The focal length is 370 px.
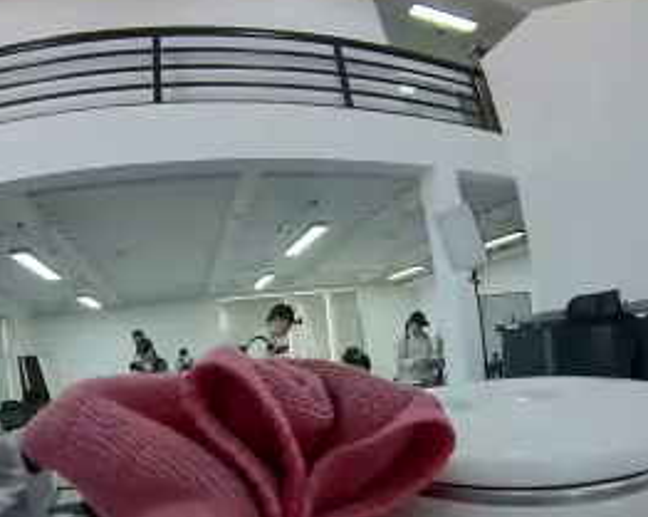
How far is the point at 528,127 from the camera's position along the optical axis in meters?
3.39

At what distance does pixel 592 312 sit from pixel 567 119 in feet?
6.12

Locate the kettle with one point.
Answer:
(570, 486)

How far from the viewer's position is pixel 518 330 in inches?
99.34

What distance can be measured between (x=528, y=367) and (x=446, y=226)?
1.12 metres

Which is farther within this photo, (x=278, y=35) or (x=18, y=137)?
(x=278, y=35)

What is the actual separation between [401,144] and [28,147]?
2.83 meters

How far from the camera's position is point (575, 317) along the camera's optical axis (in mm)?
2084

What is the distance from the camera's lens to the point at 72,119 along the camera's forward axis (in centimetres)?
234.6

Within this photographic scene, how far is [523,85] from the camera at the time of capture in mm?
3408

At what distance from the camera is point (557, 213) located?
3150mm

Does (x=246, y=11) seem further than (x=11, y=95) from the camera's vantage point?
Yes

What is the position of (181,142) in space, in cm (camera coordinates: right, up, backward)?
(-97.8, 86.0, -257.5)

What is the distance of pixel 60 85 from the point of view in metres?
2.54

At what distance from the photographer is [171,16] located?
123.90 inches

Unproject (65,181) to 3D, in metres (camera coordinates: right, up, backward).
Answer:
(-1.835, 0.652, -2.392)

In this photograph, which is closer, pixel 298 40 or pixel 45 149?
pixel 45 149

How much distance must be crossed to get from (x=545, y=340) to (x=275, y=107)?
2.51m
